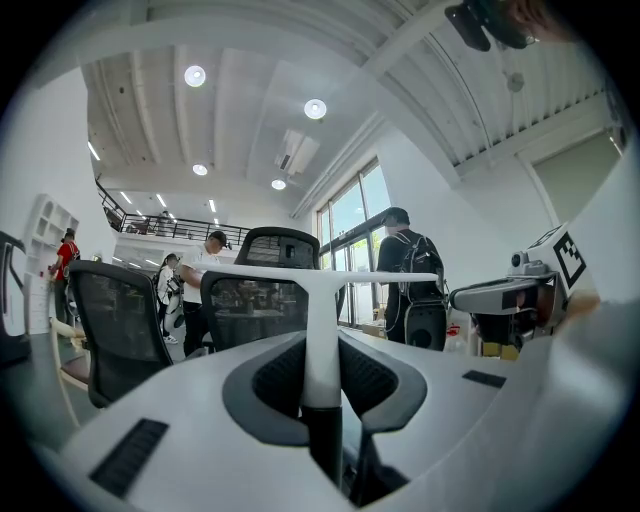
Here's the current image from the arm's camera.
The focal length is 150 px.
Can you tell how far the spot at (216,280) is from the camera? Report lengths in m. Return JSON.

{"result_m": 0.399}

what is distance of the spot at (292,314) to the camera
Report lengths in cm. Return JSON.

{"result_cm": 50.1}

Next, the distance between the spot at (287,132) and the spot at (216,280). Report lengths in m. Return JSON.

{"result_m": 4.577}

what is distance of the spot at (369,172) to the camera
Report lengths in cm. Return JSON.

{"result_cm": 372.0}

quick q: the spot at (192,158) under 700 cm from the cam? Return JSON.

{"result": true}

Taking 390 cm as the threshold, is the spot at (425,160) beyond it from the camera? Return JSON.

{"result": false}

